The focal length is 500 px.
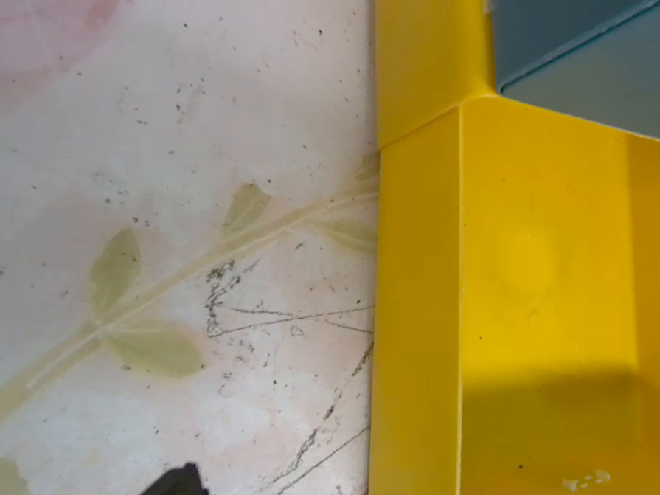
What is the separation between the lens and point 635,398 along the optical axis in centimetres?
26.9

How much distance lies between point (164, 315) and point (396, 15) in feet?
0.45

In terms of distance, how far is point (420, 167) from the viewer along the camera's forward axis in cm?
18.1

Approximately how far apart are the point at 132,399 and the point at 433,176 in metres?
0.12

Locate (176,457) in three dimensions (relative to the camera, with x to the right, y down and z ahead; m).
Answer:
(-0.047, 0.063, 0.180)

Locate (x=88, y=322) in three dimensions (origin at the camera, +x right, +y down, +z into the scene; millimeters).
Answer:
(-71, 20, 174)

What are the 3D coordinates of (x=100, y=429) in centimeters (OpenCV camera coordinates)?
(-6.6, 5.1, 17.3)

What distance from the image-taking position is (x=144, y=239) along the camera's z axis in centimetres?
18.2

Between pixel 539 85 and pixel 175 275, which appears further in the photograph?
pixel 175 275

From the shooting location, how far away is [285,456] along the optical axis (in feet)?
0.63

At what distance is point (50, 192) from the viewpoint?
17.4 cm

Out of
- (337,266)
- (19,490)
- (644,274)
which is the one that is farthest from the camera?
(644,274)

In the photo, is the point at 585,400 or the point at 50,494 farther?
the point at 585,400

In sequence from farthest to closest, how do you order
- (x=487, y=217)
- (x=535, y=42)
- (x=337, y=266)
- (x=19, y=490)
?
(x=487, y=217)
(x=337, y=266)
(x=19, y=490)
(x=535, y=42)

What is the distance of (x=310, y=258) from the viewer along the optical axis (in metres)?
0.20

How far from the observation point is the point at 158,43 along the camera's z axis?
19.0cm

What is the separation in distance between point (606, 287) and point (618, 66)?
178 mm

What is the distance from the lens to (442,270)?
16.4 cm

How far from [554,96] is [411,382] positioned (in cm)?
10.4

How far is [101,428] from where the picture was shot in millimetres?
173

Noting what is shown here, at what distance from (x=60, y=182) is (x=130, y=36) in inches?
2.07

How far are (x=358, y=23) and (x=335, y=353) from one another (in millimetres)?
136
